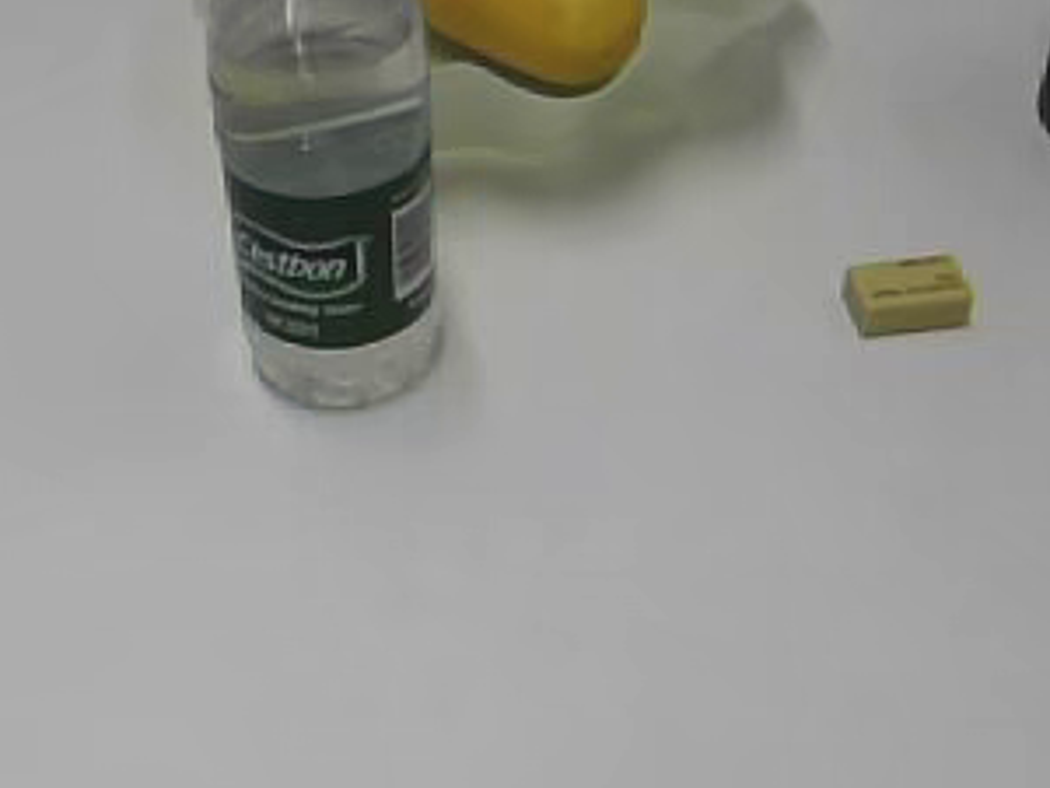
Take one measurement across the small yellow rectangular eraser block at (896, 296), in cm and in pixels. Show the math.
True size ≈ 3.5 cm
Edge pixels: (849, 302), (970, 288)
Size in pixels = sqrt((970 - 849)^2 + (302 - 288)^2) = 122 px
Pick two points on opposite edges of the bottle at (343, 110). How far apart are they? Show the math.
True size ≈ 5.6 cm
Edge pixels: (215, 119), (428, 105)
Size in pixels = sqrt((428 - 215)^2 + (119 - 105)^2) = 213 px
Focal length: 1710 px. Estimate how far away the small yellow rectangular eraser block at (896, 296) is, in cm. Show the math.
Depth = focal length * true size / size in pixels = 1710 * 3.5 / 122 = 49.1 cm
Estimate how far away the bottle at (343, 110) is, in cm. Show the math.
Depth = focal length * true size / size in pixels = 1710 * 5.6 / 213 = 45.0 cm
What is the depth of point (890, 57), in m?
0.616
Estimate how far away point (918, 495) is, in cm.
47.4
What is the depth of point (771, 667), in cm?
43.7
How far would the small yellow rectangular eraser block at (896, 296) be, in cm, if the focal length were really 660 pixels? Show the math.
Depth = focal length * true size / size in pixels = 660 * 3.5 / 122 = 18.9 cm
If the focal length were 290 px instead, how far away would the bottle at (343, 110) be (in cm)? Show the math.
Depth = focal length * true size / size in pixels = 290 * 5.6 / 213 = 7.6 cm
